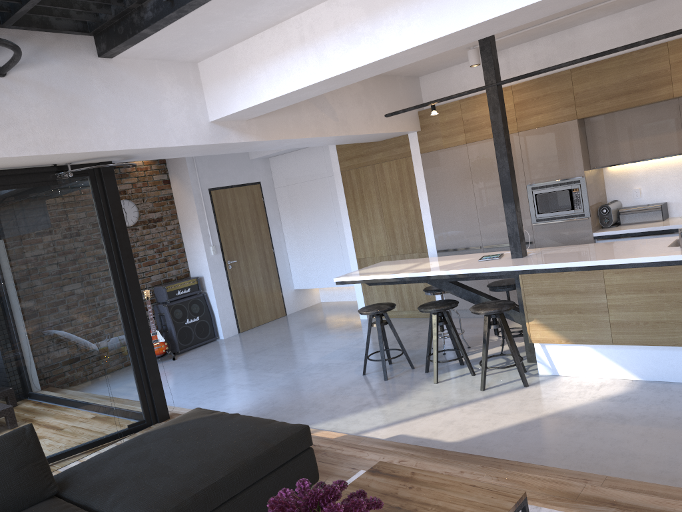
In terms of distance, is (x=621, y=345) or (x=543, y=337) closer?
(x=621, y=345)

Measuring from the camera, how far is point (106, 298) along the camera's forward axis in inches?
176

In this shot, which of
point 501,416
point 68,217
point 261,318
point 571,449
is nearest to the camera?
point 571,449

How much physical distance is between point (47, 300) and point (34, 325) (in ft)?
0.65

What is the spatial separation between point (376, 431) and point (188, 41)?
297 cm

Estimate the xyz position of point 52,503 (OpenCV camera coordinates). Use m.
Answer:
(-1.30, 1.08, 2.67)

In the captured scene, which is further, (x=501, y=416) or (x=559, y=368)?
(x=559, y=368)

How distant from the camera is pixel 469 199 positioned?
662 cm

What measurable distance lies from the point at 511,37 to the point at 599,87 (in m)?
0.95

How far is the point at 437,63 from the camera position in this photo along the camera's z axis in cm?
623

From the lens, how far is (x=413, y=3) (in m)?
3.27

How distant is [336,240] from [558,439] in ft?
18.1

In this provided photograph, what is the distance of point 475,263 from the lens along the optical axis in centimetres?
504

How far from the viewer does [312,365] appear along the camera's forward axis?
20.3 ft

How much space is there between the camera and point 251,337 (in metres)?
8.15

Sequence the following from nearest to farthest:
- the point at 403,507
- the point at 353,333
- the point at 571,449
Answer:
the point at 403,507 → the point at 571,449 → the point at 353,333

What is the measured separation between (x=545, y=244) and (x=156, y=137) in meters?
4.04

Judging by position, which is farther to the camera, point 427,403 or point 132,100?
point 427,403

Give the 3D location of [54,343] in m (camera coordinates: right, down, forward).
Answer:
(-2.07, 0.57, 4.27)

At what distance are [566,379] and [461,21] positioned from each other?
2.78 meters

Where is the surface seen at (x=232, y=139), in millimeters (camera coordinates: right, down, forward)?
(-868, -999, 4708)

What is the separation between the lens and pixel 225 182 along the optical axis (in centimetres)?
859

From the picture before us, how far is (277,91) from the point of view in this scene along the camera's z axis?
13.3ft
